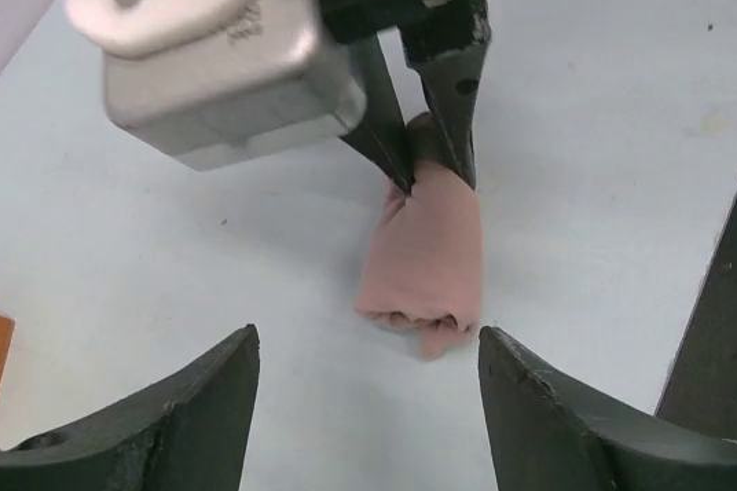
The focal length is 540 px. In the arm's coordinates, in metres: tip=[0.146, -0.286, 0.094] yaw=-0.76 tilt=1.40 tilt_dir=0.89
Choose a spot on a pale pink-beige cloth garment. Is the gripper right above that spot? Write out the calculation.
Pale pink-beige cloth garment: pixel (420, 286)
Spot straight below the gripper: (459, 413)
Offset right in the picture ≈ 0.000 m
Offset up in the picture ≈ 0.041 m
Picture right, in the arm's axes = (cos(yaw), sin(yaw)) = (cos(-0.76), sin(-0.76)) = (0.725, -0.689)
Picture up, in the arm's axes = (-sin(yaw), cos(yaw)) = (0.689, 0.725)
Move = offset right × picture right + offset up × picture up = 0.000 × (0.725, -0.689) + 0.041 × (0.689, 0.725) = (0.028, 0.030) m
Target = tip + move = (0.146, -0.286) + (0.028, 0.030) = (0.174, -0.256) m
Length of the move = √(0.028² + 0.030²) = 0.041 m
Lined up (within 0.02 m)? 0.041 ≥ 0.02, so no
